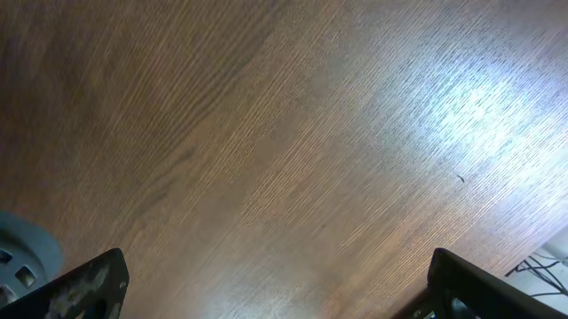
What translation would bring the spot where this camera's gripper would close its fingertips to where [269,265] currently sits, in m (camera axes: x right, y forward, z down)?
(-0.013, 0.218, 0.082)

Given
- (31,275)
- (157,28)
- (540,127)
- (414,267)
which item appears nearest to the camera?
(157,28)

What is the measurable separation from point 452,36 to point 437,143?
9.3 cm

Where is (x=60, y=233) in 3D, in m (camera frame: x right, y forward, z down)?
(-0.220, 0.284, 0.075)

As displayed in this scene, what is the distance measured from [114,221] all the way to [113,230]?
0.039 feet

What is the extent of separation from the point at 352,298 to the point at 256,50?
29.3 centimetres

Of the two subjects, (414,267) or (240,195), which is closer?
(240,195)

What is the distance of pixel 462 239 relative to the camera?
31.4cm

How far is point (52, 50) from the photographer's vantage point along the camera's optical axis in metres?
0.222

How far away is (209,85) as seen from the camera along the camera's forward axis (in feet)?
0.781

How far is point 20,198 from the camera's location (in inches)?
10.54

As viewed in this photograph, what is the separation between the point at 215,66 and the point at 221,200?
0.410ft

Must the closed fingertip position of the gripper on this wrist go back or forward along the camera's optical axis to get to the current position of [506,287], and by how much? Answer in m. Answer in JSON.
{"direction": "back", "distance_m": 0.029}

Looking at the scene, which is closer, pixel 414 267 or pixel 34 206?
pixel 34 206

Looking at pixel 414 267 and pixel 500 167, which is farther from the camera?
pixel 414 267

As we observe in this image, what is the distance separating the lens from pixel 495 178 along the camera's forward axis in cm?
28.6

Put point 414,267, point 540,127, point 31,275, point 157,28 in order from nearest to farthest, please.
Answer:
1. point 157,28
2. point 31,275
3. point 540,127
4. point 414,267

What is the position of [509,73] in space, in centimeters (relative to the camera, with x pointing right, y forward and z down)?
(19.8, 24.7, -7.4)

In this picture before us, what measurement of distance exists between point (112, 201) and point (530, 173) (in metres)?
0.413

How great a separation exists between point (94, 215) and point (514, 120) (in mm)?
408

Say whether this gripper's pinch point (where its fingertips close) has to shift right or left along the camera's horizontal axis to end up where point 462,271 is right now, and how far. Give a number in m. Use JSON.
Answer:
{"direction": "right", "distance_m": 0.049}

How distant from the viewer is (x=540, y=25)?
0.233 metres

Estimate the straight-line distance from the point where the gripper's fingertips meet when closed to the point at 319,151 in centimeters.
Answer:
17.8

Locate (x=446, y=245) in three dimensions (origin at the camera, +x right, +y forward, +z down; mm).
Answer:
(183, 316, 97)

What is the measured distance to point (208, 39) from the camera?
225 millimetres

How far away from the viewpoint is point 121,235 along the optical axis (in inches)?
11.36

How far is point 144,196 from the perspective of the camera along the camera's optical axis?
0.896 feet
